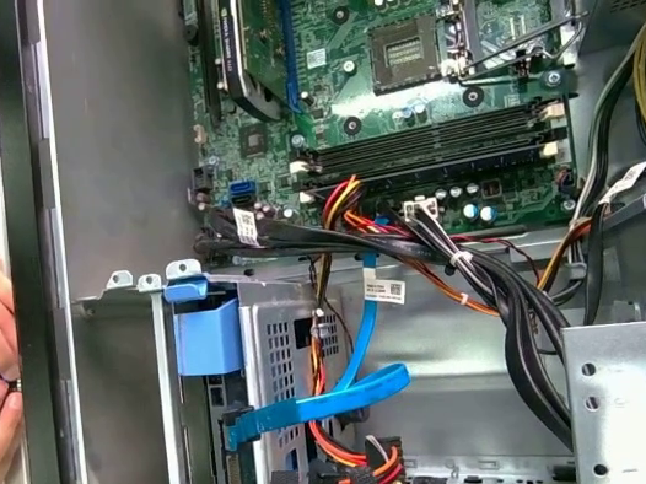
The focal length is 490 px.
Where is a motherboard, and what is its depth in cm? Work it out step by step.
Pixel: (431, 98)
Endpoints: (194, 116), (568, 116)
Apparent size = 568 - 194 = 374 px
True size ≈ 24.7 cm
Distance from the camera = focal length · true size / apparent size = 490 · 24.7 / 374 = 32.4 cm
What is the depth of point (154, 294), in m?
0.211
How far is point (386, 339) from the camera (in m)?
0.328
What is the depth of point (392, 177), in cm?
28.0
